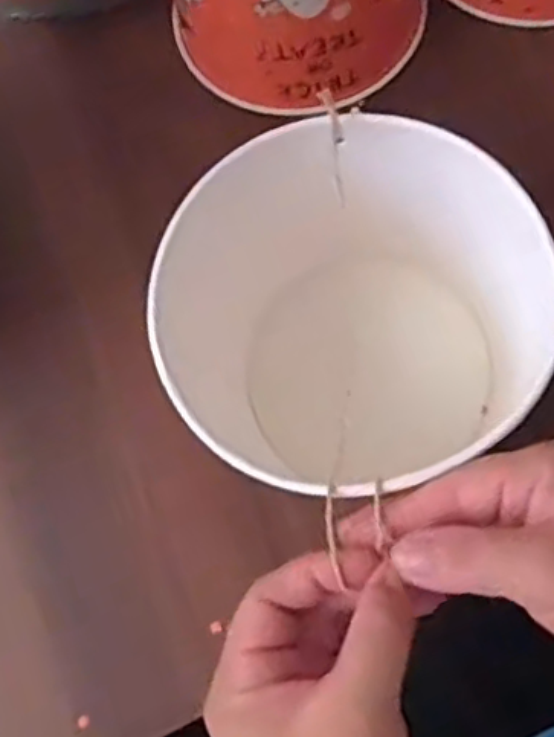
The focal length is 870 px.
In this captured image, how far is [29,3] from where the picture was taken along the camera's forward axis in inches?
22.24

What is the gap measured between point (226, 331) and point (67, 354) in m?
0.105

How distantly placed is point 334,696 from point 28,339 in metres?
0.296

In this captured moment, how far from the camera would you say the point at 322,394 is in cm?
46.4

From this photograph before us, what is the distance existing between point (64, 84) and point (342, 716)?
0.420m

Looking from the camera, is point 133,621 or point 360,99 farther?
point 360,99

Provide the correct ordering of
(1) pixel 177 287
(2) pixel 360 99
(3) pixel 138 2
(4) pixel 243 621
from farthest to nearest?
(3) pixel 138 2 > (2) pixel 360 99 > (1) pixel 177 287 > (4) pixel 243 621

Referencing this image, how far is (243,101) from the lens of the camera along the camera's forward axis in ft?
1.736

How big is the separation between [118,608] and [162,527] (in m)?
0.043

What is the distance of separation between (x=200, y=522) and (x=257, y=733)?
172 millimetres

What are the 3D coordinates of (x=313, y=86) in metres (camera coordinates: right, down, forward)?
(0.021, -0.170, 0.508)

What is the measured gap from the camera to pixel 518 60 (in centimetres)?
50.2

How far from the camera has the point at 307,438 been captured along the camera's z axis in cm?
46.6

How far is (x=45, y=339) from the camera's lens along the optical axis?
515 mm

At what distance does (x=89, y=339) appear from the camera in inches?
20.12

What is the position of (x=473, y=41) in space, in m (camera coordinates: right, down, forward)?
(0.122, -0.204, 0.513)

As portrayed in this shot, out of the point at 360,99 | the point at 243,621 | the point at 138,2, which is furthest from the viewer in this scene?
the point at 138,2

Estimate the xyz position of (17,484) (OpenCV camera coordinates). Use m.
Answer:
(-0.135, 0.059, 0.495)

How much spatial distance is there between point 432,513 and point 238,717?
9.3 cm

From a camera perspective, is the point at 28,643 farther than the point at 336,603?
Yes

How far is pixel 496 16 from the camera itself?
20.17 inches

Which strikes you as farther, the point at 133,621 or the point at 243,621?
the point at 133,621

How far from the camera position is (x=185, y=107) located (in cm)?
53.5
